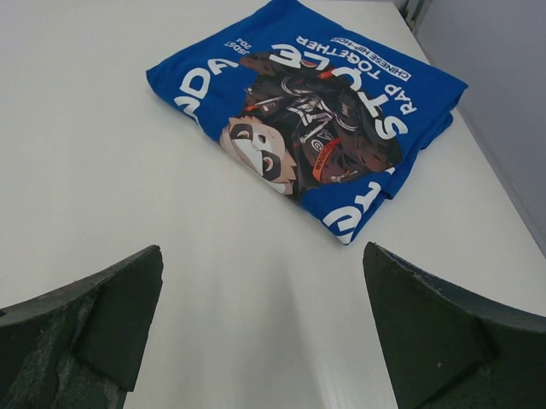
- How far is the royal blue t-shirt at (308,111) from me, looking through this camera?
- ~292mm
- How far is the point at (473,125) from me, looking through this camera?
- ~391mm
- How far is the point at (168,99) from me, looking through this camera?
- ~312mm
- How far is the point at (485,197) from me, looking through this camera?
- ~306mm
